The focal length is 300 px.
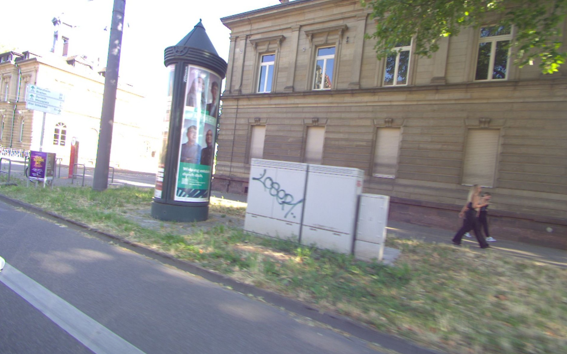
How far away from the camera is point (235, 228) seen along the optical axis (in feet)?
23.7

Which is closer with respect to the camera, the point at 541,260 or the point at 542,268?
the point at 542,268

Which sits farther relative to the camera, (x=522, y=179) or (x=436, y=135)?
(x=436, y=135)

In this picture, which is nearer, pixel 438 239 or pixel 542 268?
pixel 542 268

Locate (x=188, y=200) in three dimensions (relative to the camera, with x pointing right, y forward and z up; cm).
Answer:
(-251, 776, -61)

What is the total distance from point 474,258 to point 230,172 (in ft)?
42.3

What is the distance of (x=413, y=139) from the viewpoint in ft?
40.3

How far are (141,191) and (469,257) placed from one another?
11612 millimetres

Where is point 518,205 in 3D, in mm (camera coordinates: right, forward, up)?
(8258, 10438, -981)

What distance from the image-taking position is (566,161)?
9.86m

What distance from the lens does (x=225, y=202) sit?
11.9 m

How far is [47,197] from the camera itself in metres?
8.61

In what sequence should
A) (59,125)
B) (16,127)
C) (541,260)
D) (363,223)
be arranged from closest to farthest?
(363,223) → (541,260) → (16,127) → (59,125)

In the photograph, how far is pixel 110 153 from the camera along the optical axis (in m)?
11.0

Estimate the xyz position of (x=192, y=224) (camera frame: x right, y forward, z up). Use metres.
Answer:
(-2.39, 7.76, -1.19)

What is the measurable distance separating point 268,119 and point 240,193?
4.18m

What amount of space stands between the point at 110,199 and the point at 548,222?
1414cm

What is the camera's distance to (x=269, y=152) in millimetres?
15771

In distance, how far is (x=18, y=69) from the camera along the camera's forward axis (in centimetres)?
3422

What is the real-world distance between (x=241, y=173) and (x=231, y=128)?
2.62 metres

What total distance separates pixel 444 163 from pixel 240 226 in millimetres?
8524

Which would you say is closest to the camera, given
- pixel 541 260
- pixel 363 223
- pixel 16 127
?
pixel 363 223

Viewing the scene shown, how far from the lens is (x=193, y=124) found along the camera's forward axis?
7757 mm
